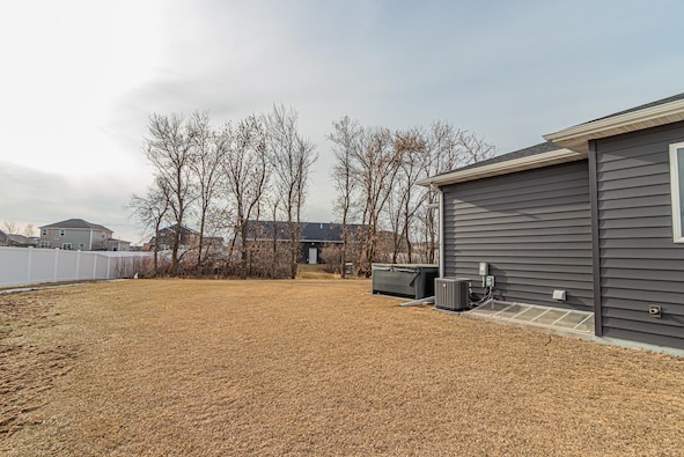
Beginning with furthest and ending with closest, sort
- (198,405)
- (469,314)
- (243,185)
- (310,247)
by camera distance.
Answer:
(310,247)
(243,185)
(469,314)
(198,405)

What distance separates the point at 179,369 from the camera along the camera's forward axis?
10.8ft

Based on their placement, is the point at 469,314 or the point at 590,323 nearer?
the point at 590,323

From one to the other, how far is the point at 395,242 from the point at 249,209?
328 inches

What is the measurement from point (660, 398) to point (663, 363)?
113cm

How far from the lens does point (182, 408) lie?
2.48 metres

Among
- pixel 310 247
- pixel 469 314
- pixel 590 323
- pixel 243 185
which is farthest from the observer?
pixel 310 247

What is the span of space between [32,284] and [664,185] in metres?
16.0

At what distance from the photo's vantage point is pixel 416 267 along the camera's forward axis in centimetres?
736

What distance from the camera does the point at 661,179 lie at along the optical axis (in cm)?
381

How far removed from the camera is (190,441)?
6.75ft

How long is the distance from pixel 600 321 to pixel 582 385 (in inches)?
71.9

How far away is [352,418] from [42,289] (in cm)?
1144

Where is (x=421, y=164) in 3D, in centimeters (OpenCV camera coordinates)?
(465, -371, 1849)

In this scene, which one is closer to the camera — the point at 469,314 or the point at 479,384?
the point at 479,384

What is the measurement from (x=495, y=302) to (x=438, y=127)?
1488 cm

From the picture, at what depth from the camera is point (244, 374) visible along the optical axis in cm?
317

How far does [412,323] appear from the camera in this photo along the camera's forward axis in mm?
5200

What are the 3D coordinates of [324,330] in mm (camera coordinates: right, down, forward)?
(-266, 1549, 4806)

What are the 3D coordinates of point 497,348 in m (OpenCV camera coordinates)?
(1.94, 1.51, 3.93)

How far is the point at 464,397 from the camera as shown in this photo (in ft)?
8.67

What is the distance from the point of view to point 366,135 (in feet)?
59.5

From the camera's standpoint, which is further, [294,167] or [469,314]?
[294,167]
